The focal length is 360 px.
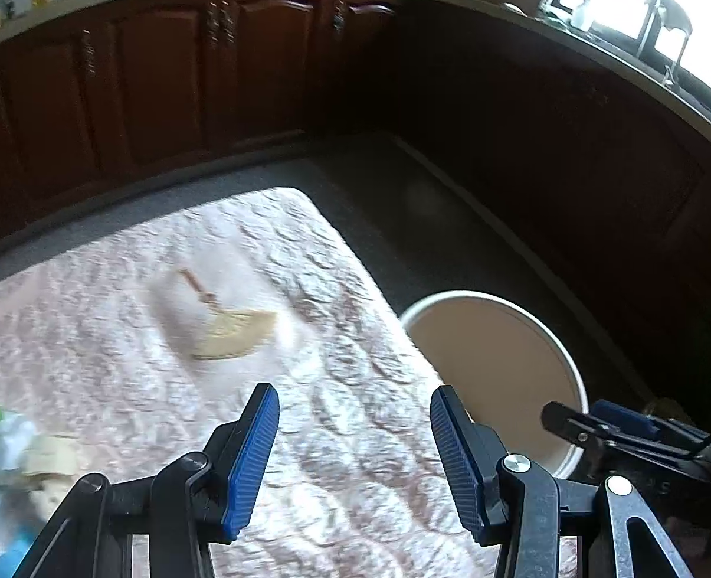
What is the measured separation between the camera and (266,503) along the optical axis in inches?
7.52

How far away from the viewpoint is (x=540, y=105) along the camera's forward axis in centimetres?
95.4

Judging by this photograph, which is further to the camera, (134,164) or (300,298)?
(134,164)

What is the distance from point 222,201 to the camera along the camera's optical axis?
1.176 feet

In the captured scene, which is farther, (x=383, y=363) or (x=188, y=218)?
(x=188, y=218)

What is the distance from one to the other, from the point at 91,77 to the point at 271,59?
1.990ft

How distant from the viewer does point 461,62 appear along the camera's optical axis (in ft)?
3.675

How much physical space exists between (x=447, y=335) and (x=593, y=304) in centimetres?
88.7

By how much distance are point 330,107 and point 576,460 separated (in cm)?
142.9

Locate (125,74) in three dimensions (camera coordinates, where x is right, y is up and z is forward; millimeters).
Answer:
(-685, 654, 791)

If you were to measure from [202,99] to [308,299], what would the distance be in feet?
3.563

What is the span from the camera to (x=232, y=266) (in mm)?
302

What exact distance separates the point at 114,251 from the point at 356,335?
0.793 feet

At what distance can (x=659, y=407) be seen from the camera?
67.7 centimetres

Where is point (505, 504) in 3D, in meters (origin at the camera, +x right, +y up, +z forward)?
(0.032, -0.046, 0.063)

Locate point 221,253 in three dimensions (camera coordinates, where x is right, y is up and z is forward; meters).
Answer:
(-0.119, 0.032, 0.310)

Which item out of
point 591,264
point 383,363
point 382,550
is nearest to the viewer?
point 382,550

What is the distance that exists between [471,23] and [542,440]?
4.227 feet

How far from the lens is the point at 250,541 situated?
0.553ft

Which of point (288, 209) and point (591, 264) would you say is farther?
point (591, 264)

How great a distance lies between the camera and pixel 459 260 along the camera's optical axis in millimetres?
1204

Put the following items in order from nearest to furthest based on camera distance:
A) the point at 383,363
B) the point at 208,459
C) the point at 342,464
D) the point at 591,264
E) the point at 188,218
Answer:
1. the point at 208,459
2. the point at 342,464
3. the point at 383,363
4. the point at 188,218
5. the point at 591,264

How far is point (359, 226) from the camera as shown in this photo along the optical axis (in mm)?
1241
